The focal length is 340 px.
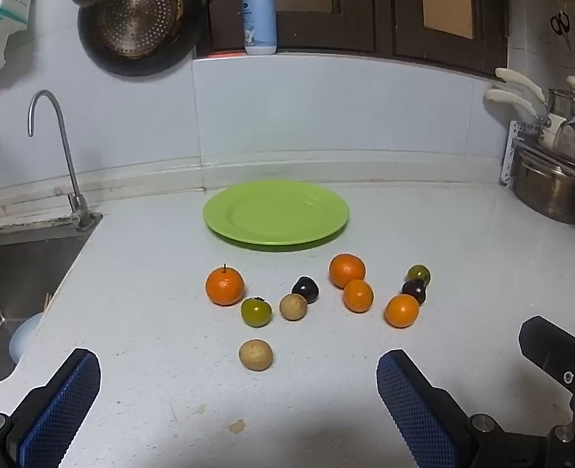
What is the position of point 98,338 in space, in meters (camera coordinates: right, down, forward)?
(-0.185, 0.103, 0.284)

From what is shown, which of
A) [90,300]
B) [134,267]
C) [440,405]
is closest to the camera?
[440,405]

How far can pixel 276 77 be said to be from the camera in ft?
1.830

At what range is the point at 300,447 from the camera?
0.673 ft

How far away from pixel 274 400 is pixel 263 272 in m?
0.176

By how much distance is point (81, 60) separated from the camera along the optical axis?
466 mm

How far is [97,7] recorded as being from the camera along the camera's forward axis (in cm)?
39.3

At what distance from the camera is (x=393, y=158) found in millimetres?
662

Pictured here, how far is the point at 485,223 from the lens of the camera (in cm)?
53.3

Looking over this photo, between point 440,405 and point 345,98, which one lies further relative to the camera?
point 345,98

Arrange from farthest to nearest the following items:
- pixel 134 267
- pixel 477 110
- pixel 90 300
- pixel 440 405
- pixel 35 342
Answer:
pixel 477 110 > pixel 134 267 > pixel 90 300 > pixel 35 342 > pixel 440 405

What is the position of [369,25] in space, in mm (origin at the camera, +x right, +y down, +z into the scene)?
(185, -431, 591)

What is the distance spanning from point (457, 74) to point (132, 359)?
767 mm

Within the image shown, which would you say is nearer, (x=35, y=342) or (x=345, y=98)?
(x=35, y=342)

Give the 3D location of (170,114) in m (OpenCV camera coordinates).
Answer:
(-0.204, -0.220, 0.556)

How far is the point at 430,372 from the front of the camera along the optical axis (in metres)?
0.265

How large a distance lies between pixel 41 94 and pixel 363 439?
55.3cm

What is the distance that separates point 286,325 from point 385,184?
44.3 centimetres

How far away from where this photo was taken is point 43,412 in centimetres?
5.8

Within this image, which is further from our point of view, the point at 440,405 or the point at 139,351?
the point at 139,351

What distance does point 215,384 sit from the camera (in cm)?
25.2

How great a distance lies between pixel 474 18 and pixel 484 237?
1.845 ft

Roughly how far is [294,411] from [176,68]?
54.9 centimetres
